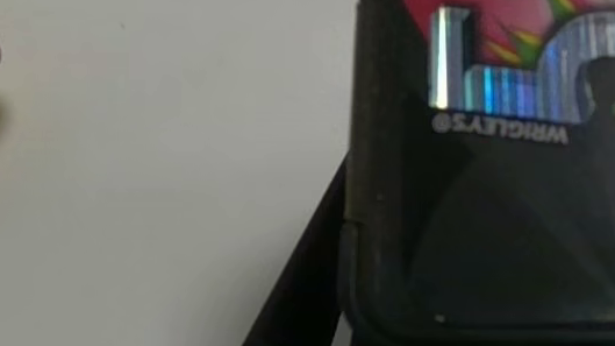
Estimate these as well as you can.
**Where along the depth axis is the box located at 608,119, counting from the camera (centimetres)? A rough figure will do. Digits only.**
7

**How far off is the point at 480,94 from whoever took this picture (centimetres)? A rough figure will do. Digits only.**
8

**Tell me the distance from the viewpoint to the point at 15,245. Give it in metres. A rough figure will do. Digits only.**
0.16

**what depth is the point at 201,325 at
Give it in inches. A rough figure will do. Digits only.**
6

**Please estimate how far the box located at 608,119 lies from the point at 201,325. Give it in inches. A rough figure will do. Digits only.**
4

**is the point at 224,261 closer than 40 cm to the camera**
yes

